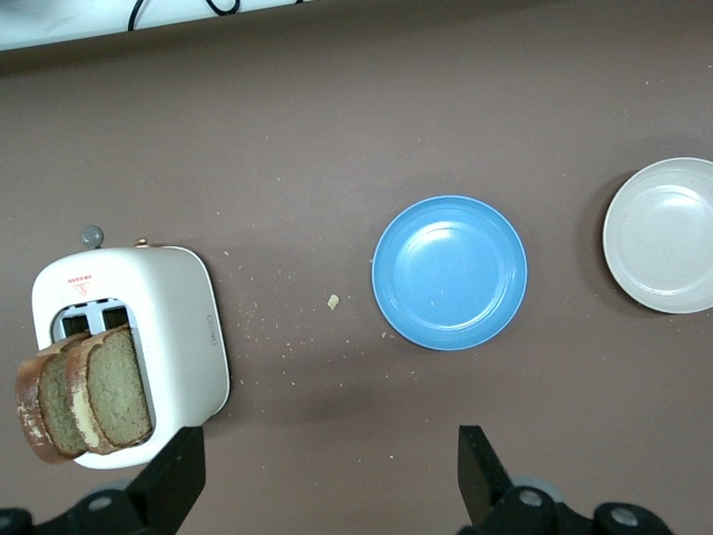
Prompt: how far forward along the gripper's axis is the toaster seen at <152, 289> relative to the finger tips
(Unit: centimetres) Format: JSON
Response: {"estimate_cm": 27.1}

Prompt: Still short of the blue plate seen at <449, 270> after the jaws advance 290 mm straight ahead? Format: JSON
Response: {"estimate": true}

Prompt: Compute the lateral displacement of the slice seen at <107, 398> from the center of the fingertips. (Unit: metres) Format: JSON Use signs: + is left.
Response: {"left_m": 0.216}

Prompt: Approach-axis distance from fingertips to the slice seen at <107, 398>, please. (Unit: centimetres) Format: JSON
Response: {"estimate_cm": 21.2}

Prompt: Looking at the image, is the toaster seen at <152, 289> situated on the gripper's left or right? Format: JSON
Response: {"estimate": "left"}

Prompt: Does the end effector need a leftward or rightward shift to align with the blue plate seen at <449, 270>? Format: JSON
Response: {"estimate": "right"}

